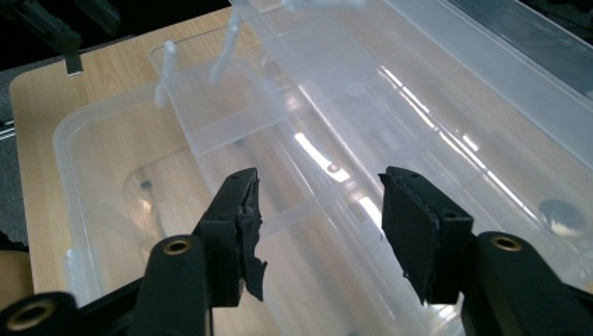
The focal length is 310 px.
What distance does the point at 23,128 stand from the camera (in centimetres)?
39.7

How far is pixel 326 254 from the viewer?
31.3 centimetres

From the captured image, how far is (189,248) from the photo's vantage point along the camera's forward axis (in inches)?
2.58

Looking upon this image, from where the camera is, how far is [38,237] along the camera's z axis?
32.5 centimetres

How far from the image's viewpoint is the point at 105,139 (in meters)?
0.39

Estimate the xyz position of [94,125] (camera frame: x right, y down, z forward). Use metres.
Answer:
(-0.193, -0.041, 0.289)

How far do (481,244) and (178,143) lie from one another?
0.38m

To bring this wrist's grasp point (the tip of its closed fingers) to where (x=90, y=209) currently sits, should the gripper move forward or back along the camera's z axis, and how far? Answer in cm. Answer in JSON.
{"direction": "forward", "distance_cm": 13.4}

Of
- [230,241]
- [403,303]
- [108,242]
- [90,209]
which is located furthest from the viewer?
[108,242]

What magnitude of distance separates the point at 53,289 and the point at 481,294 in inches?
14.83

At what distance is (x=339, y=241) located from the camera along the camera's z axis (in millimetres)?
319

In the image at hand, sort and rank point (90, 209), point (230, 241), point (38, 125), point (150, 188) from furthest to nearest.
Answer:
point (38, 125) → point (150, 188) → point (90, 209) → point (230, 241)

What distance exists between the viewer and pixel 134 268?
307 mm

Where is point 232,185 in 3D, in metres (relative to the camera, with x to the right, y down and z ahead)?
(-0.019, 0.005, 0.090)

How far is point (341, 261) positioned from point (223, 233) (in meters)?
0.26

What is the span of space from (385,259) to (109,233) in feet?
0.96

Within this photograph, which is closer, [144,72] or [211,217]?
[211,217]

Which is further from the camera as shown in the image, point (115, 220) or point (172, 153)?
point (172, 153)

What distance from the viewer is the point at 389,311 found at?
28.5cm

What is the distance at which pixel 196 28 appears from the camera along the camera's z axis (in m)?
0.50

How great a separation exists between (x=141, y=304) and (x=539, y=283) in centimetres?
7.0

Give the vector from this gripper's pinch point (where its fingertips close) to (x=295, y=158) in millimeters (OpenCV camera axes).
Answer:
(-9, -17, 258)

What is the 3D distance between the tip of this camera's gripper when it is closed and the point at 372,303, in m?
0.22

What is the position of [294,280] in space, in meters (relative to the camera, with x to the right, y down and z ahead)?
(-0.002, 0.111, 0.299)

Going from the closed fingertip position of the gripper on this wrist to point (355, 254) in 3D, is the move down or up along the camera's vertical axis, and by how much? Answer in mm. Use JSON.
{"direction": "down", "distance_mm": 82}

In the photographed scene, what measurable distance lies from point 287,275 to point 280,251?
0.98 inches

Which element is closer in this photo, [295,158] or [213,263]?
[213,263]
